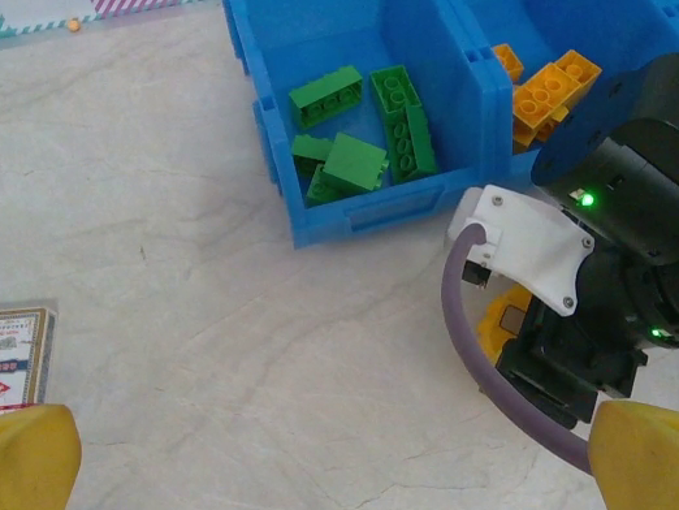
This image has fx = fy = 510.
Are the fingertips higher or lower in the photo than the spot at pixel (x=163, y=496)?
Higher.

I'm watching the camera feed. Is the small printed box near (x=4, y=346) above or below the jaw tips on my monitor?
Above.

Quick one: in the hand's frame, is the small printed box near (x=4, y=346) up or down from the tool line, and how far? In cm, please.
15.2cm down.

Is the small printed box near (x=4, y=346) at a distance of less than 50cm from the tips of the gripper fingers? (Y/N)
Y

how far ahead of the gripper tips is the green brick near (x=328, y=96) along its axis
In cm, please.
37.7cm forward.

